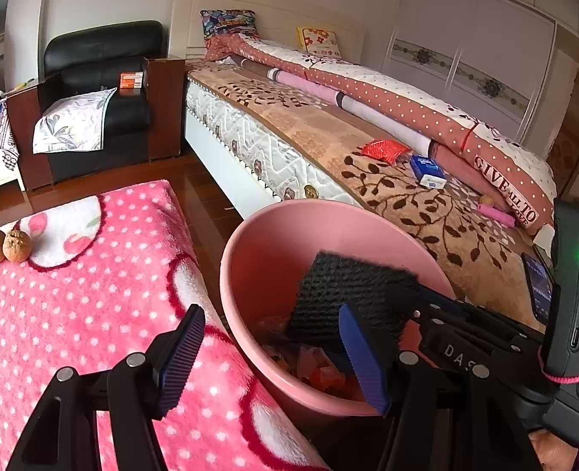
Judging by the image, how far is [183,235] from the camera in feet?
0.853

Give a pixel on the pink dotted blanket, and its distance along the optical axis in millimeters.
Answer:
(63, 315), 150 millimeters

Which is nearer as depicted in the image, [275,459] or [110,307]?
[275,459]

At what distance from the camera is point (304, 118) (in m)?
0.600

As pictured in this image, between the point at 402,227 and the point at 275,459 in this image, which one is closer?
the point at 275,459

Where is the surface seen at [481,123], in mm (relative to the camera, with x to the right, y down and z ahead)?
(437, -251, 435)

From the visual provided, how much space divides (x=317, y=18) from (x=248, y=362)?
2.407 metres

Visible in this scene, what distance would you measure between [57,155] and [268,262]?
1263 mm

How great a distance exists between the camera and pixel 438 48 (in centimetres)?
185.4

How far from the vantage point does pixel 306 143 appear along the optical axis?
53.3 cm

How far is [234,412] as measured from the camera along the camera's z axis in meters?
0.137

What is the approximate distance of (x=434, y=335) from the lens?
108 millimetres

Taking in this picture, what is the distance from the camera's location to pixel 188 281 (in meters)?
0.200

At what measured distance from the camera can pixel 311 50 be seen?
5.568 ft

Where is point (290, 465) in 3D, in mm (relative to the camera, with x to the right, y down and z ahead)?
(3, 140, 115)

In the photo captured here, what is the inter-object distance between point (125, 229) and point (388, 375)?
257 millimetres

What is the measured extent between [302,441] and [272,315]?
0.228 metres

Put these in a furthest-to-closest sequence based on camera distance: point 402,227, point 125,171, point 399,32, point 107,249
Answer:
point 399,32, point 125,171, point 402,227, point 107,249
